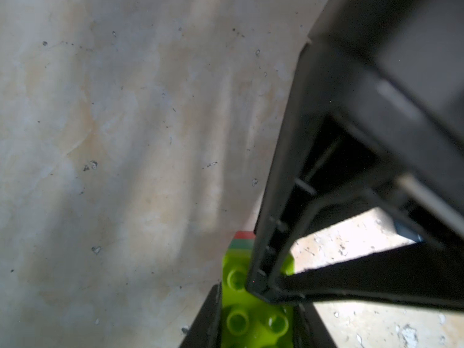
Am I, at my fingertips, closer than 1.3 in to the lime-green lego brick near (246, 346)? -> yes
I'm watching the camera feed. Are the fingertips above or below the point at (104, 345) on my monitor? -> above
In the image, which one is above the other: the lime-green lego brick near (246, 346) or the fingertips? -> the fingertips
